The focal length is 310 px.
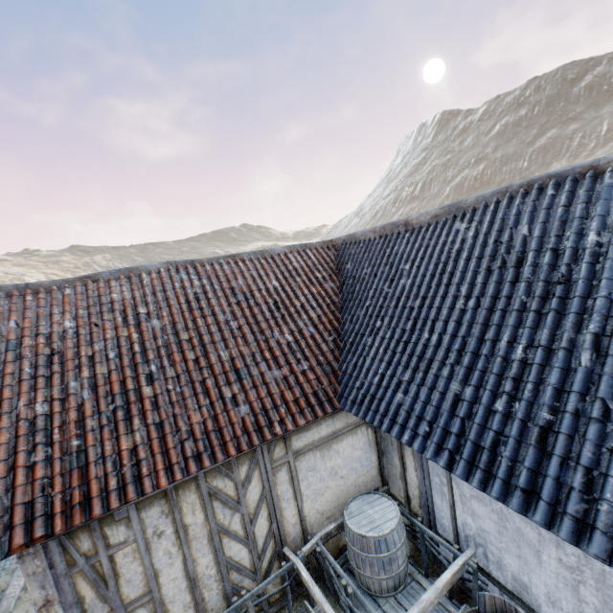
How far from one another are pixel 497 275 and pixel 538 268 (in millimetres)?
452

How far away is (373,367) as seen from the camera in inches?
204

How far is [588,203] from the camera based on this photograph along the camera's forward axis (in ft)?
11.6

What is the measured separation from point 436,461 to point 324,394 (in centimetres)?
223

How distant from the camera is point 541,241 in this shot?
12.4 feet

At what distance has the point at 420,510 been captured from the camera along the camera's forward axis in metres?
5.48

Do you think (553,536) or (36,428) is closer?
(553,536)

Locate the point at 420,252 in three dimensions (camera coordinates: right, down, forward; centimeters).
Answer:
(206, -97, 552)

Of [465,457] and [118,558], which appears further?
[118,558]

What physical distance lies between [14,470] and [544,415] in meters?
6.07

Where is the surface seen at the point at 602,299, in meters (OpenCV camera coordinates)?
(2.90, -0.07, 3.00)

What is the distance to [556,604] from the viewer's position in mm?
3621

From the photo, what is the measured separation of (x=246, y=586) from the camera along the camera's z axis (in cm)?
481

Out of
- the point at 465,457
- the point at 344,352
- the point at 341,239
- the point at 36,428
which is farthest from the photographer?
the point at 341,239

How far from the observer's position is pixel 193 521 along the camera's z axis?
14.4 feet

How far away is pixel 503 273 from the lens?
4.02m

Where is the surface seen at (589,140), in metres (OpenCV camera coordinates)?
(57.71, -33.89, 62.50)

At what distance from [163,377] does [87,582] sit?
8.56 ft

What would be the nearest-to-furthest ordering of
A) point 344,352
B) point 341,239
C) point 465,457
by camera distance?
point 465,457 → point 344,352 → point 341,239

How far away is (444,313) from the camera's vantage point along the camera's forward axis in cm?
446

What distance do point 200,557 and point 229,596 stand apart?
0.84 m

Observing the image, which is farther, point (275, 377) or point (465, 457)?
point (275, 377)

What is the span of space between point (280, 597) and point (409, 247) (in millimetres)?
6462
